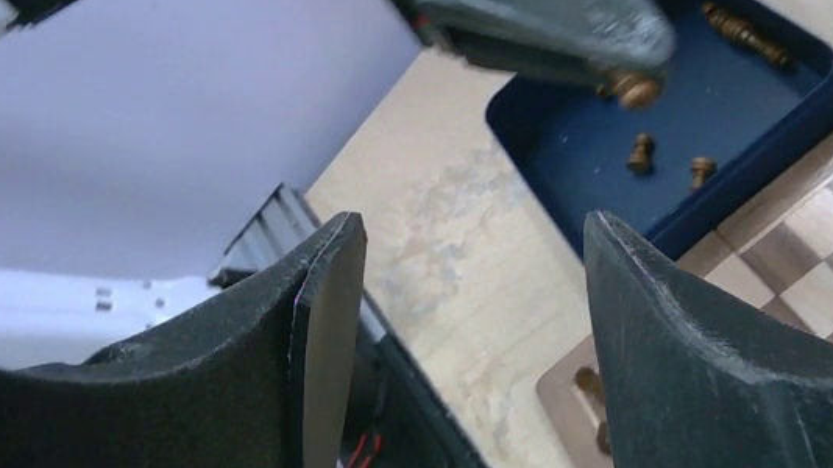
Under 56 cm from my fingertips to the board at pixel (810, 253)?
Yes.
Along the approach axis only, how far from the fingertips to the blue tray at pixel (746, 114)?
Close to 21.4 cm.
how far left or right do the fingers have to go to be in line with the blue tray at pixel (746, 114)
Estimate: 17.4 cm to the right.
